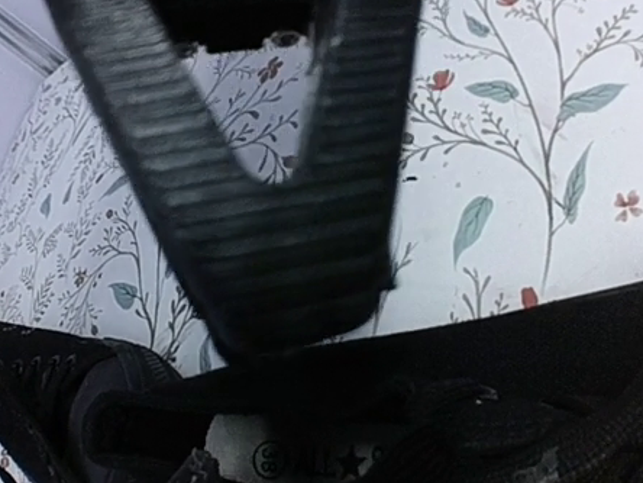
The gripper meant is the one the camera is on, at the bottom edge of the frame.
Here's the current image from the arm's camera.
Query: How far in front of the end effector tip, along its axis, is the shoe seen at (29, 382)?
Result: around 8.3 cm
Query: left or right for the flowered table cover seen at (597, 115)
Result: right
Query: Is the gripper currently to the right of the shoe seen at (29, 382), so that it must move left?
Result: yes
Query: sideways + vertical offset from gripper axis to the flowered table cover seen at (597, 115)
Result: 10.1 cm right, then 5.5 cm up
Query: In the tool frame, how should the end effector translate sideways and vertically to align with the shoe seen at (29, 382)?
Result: 13.6 cm left, then 6.5 cm down
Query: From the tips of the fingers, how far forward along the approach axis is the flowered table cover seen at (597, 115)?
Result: around 9.6 cm
